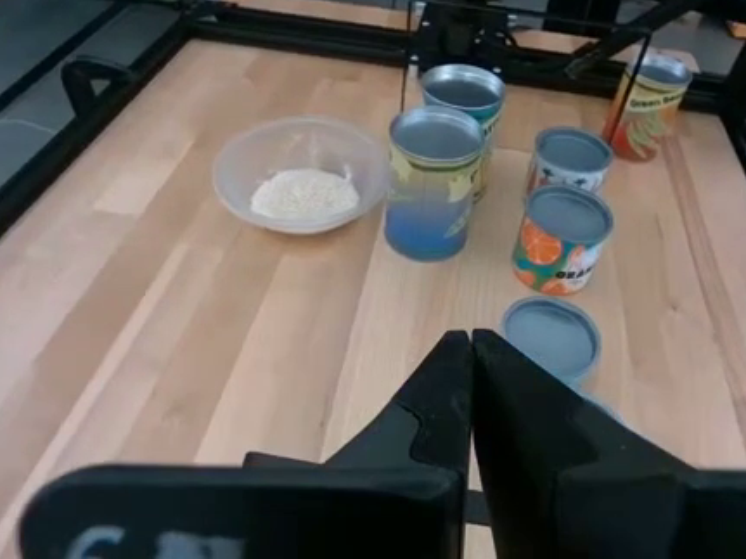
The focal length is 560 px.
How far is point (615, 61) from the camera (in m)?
0.749
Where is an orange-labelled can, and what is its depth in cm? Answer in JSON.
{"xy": [641, 118], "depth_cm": 60.1}
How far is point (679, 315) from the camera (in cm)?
48.3
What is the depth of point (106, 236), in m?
0.494
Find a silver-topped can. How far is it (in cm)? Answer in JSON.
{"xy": [572, 158], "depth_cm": 46.2}
